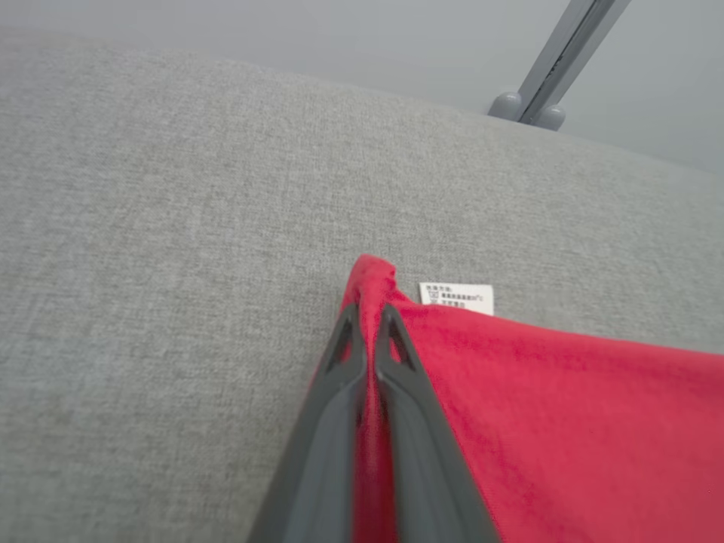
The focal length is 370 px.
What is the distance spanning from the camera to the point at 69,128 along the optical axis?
14.7 cm

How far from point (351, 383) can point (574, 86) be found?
0.613 m

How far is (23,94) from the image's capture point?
155mm

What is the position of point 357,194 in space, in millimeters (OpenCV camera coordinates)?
(-2, -32, 156)

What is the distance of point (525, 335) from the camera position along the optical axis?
4.78 inches

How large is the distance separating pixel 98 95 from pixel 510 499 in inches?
8.57

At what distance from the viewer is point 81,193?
0.128 m

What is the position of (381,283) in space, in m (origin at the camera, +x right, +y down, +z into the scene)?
(0.006, 0.004, 0.110)

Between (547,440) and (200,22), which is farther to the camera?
(200,22)

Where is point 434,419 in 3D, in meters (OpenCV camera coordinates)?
(0.013, 0.027, 0.066)

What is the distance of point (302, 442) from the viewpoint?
0.205ft

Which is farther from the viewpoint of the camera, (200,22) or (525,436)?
(200,22)

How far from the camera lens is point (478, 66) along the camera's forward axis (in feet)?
1.663

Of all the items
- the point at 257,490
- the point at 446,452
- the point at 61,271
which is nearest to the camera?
the point at 446,452

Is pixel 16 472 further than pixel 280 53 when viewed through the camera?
No

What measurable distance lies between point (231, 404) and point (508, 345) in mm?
86

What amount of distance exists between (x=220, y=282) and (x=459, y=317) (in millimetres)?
78

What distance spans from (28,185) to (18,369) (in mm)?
69

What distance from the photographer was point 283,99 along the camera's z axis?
19.1 cm

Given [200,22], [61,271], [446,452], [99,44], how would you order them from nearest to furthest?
1. [446,452]
2. [61,271]
3. [99,44]
4. [200,22]

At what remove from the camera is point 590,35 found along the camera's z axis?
466 mm

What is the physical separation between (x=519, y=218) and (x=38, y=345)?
0.181m

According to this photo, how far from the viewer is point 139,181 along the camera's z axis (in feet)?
0.446
